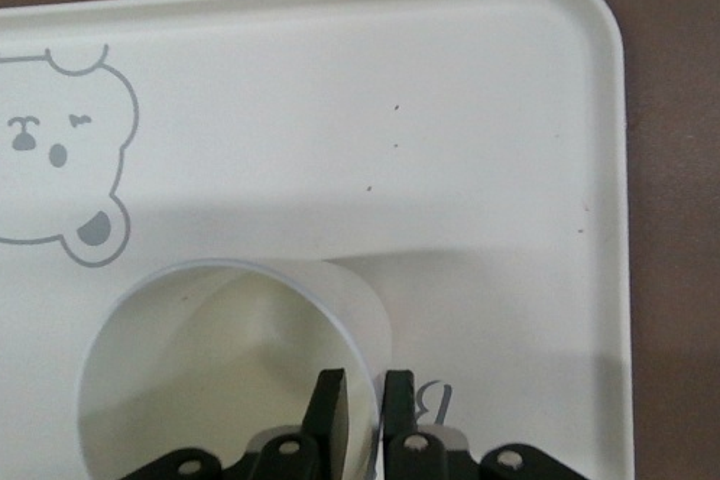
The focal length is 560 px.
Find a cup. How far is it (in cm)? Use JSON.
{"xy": [210, 354], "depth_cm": 19.0}
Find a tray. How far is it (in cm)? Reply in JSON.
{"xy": [415, 130], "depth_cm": 20.8}
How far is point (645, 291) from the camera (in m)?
0.200
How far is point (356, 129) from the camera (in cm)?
21.2
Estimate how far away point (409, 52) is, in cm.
20.8
